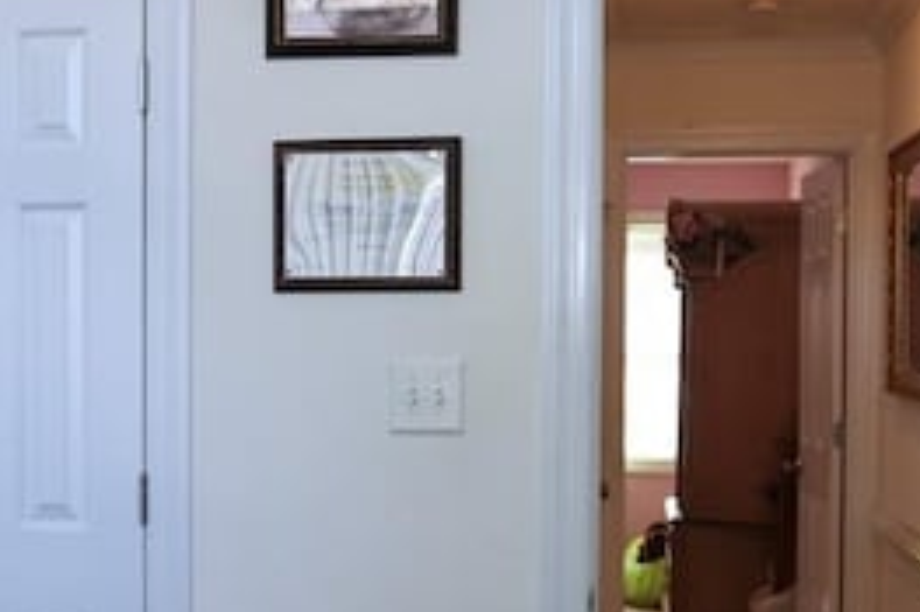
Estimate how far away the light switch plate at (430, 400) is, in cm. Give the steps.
Opposite edges: (426, 357), (426, 435)
Actual size ~ 13.7 cm
Size in the image = 435 - 357 = 78 px
Focal length ~ 1370 px
Distance = focal length * actual size / size in the image = 1370 * 13.7 / 78 = 240.6 cm
